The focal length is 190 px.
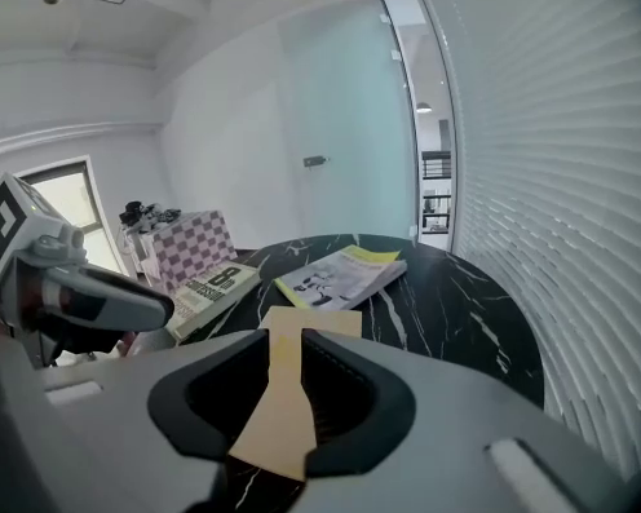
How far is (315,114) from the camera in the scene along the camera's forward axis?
4.450 feet

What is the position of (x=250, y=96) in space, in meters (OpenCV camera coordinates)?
(-0.621, -1.511, 1.395)

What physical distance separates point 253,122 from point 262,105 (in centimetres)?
18.3

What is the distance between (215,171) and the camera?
187.1 centimetres

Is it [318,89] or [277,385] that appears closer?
[277,385]

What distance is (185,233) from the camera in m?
1.177

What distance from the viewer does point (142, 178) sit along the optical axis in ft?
6.153

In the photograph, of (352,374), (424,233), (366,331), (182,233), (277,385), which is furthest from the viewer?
(424,233)

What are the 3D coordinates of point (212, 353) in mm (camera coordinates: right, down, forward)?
(-42, 40, 68)

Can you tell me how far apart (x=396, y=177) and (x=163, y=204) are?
3007mm

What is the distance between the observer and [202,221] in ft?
4.271

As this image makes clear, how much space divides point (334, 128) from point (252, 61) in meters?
1.082

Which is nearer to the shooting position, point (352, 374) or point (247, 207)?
point (352, 374)

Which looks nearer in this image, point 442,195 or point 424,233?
point 442,195

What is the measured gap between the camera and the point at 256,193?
185.0cm

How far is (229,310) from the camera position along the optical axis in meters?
0.397

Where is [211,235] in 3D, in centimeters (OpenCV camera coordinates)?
(-86.7, -15.4, 139.0)

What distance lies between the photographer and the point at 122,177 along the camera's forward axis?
161.4 cm

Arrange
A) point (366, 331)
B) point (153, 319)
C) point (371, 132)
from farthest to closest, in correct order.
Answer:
point (371, 132), point (366, 331), point (153, 319)

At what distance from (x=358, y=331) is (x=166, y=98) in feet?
10.722

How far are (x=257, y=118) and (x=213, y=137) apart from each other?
621 mm

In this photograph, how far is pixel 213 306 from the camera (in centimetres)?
37.2

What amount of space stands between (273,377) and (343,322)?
12.3 cm
